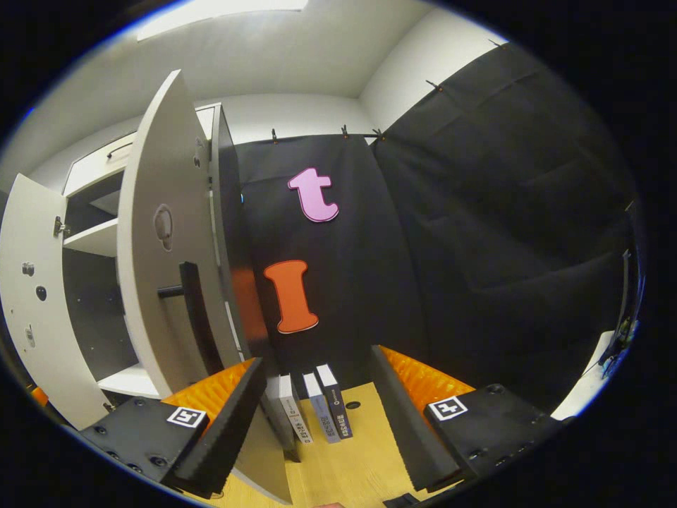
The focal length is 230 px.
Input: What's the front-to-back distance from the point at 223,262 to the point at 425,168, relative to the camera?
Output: I'd say 54.7 centimeters.
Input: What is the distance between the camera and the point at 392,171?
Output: About 106.8 centimeters.
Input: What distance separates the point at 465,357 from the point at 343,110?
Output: approx 201.1 centimeters
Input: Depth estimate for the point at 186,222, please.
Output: 24.0 centimeters, roughly.
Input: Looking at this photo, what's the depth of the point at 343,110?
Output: Its depth is about 149.0 centimeters.
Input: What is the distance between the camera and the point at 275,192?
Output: The point at 275,192 sits about 91.5 centimeters away.
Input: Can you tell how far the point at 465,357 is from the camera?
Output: Close to 77.5 centimeters.
